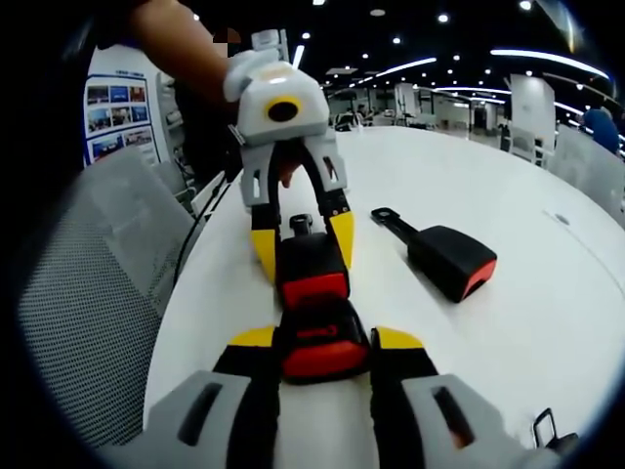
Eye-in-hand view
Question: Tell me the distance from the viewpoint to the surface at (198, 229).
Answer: roughly 29.4 centimeters

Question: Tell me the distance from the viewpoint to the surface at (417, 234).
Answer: roughly 17.4 centimeters

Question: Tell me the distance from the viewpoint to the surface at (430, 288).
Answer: roughly 14.6 centimeters

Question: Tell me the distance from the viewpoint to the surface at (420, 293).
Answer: roughly 14.5 centimeters

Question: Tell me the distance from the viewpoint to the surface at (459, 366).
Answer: roughly 8.8 centimeters

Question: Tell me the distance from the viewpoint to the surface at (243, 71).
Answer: roughly 11.8 centimeters

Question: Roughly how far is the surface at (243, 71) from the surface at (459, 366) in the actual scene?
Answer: roughly 26.5 centimeters

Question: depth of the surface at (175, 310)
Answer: roughly 15.6 centimeters

